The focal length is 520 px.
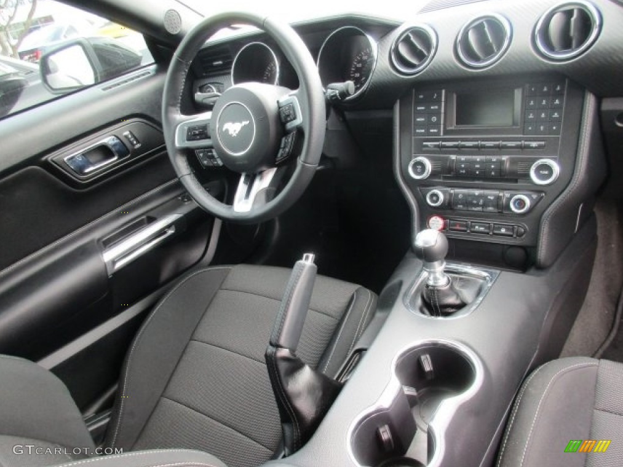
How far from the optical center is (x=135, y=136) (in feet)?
5.01

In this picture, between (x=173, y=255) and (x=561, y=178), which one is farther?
(x=173, y=255)

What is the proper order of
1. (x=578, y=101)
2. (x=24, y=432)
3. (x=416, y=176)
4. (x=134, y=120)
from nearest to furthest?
(x=24, y=432)
(x=578, y=101)
(x=416, y=176)
(x=134, y=120)

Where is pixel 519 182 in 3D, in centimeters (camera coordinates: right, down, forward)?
(47, -12, 116)

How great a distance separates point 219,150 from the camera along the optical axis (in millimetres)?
1204

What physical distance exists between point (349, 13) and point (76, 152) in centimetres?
80

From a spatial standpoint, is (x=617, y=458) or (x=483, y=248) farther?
(x=483, y=248)

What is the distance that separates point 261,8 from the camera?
3.69 ft

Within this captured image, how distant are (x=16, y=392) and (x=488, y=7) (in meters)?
1.21

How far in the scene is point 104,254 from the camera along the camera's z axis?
54.9 inches

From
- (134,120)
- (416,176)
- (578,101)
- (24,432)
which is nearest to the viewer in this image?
(24,432)

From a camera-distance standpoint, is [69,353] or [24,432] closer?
[24,432]

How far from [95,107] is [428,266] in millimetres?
1022

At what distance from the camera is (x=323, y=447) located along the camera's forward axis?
78cm

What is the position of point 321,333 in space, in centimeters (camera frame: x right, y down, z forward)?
(2, 24, 123)

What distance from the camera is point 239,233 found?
1839 millimetres

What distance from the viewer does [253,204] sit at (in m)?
1.22

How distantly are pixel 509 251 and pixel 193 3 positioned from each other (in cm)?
122

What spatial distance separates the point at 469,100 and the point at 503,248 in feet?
1.18

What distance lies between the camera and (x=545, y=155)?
1.12 m

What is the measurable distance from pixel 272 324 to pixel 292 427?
48 centimetres

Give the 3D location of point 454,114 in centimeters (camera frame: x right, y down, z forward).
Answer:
(34, -28, 124)

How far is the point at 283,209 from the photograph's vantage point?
1.16 metres
